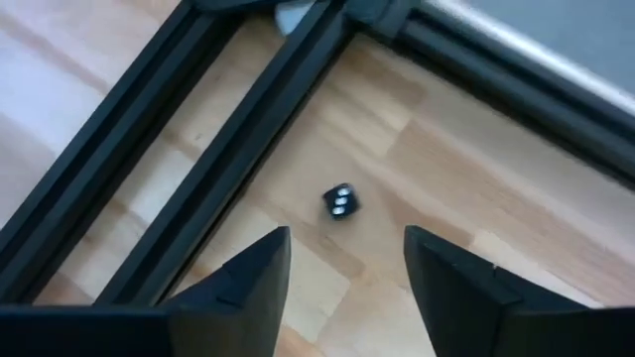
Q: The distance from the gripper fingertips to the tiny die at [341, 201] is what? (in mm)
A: 32 millimetres
